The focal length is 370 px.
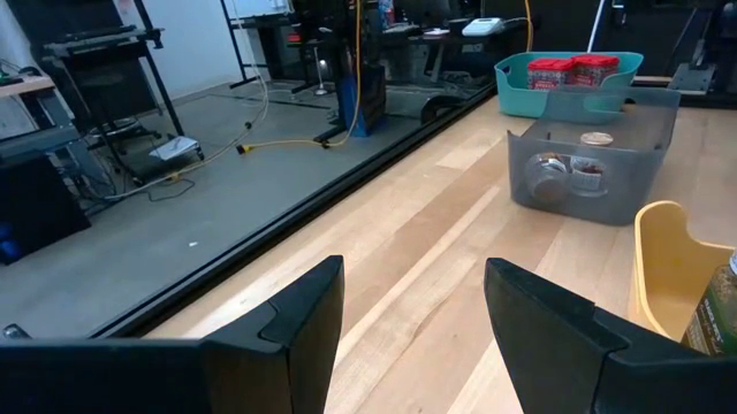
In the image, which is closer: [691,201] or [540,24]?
[691,201]

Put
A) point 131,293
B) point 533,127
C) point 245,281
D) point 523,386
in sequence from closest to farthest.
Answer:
point 523,386 → point 245,281 → point 533,127 → point 131,293

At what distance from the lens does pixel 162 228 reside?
90.93 inches

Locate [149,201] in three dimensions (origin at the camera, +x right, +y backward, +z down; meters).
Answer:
(-1.602, -2.668, -0.077)

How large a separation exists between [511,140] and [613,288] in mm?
176

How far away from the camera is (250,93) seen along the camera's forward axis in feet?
15.257

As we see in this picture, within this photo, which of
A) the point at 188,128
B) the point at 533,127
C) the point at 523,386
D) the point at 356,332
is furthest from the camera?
the point at 188,128

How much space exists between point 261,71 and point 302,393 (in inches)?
201.69

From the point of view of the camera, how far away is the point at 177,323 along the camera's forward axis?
34.4 centimetres

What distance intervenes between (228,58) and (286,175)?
2687 mm

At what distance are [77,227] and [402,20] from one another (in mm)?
2653

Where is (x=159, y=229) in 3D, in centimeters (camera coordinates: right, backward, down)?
(-131.8, -230.3, 10.6)

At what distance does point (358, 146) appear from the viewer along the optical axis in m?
2.934

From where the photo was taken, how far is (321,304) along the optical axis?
0.255ft

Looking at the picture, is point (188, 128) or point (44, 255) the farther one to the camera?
point (188, 128)

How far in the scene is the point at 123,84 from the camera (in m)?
3.129

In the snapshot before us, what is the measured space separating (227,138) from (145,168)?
729 millimetres

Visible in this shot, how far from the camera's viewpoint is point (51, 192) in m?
2.323

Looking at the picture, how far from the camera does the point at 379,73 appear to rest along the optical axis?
3.096 m

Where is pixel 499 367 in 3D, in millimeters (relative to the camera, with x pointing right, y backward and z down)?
(90, -262, 109)

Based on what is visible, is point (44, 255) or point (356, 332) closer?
point (356, 332)

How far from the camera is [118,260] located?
2070mm
